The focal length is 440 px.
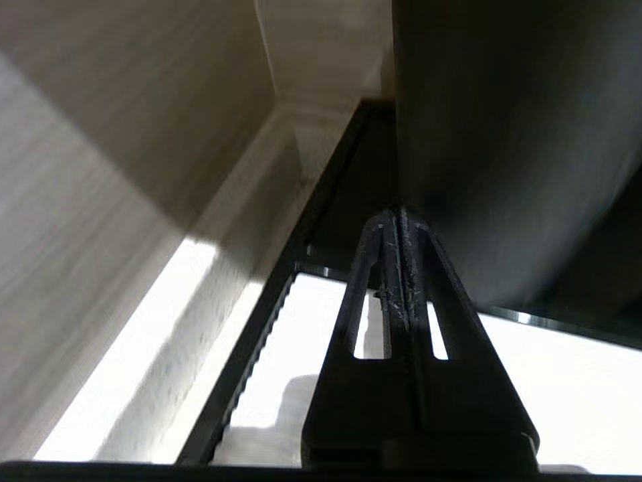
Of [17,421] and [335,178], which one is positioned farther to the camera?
[335,178]

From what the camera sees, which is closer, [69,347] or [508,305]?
[508,305]

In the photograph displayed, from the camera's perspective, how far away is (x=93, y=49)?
142 millimetres

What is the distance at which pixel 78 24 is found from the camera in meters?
0.14

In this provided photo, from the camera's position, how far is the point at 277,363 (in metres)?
0.14

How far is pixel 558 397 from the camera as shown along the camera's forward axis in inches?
4.58

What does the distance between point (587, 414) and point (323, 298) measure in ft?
0.28

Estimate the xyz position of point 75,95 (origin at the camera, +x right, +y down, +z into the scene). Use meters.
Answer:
(-0.074, -0.044, 0.141)

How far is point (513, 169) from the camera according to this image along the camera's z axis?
9.4cm

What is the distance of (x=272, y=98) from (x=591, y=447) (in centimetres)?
22.4

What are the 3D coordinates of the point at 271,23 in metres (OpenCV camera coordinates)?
(-0.024, -0.106, 0.217)

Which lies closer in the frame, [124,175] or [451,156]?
[451,156]

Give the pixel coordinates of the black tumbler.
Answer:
(501, 133)

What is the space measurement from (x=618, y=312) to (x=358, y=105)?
0.535 feet

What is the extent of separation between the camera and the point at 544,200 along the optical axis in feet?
0.33

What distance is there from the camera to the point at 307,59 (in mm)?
228

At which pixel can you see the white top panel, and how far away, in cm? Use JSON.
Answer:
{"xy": [600, 402], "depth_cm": 11.4}

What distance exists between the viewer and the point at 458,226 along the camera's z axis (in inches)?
4.54

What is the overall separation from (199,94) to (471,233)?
0.452 ft
